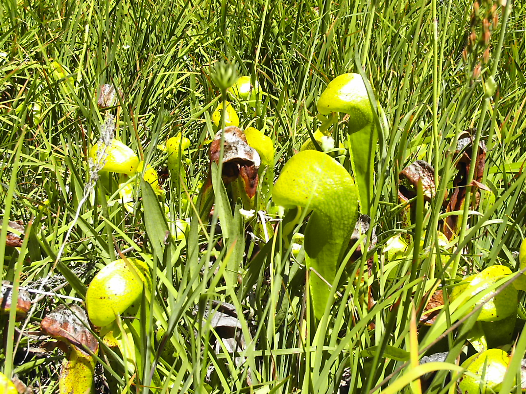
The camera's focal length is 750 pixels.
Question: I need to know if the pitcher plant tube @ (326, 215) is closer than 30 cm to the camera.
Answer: no

